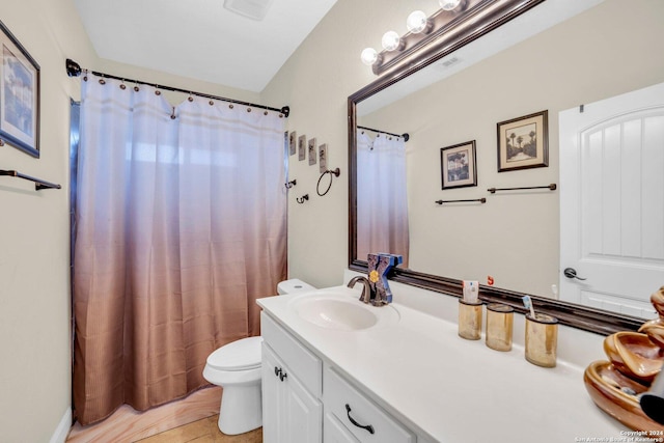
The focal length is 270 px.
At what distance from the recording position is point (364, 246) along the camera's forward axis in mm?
1443

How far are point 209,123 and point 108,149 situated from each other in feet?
2.02

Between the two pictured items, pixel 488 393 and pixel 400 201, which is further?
pixel 400 201

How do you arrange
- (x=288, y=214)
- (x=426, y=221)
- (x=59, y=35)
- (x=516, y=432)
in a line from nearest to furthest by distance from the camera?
(x=516, y=432)
(x=426, y=221)
(x=59, y=35)
(x=288, y=214)

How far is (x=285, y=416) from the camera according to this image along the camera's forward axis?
1024mm

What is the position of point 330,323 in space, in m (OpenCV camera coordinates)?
(-0.01, 0.47, 1.25)

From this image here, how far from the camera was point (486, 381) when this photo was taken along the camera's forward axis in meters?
0.62

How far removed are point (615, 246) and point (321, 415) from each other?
899 mm

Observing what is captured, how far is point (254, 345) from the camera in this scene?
1.67 m

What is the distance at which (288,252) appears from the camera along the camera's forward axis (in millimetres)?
2215

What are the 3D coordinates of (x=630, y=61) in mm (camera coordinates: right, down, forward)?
(691, -370, 630)

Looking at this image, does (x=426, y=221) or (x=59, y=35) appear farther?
(x=59, y=35)

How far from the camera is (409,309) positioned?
1.11 meters

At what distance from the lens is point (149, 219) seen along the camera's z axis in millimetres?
1726

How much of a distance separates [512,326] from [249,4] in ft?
6.62

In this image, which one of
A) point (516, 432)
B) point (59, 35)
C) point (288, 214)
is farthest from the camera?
point (288, 214)

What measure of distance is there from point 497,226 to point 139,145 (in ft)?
6.60

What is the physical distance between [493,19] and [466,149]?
405 mm

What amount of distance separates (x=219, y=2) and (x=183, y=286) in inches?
69.4

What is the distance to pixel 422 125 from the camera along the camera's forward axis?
1129 millimetres

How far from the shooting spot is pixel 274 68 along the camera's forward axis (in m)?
2.29

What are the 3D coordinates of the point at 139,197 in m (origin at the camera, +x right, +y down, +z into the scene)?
(-1.22, -0.15, 1.72)

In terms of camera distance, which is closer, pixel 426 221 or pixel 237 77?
pixel 426 221
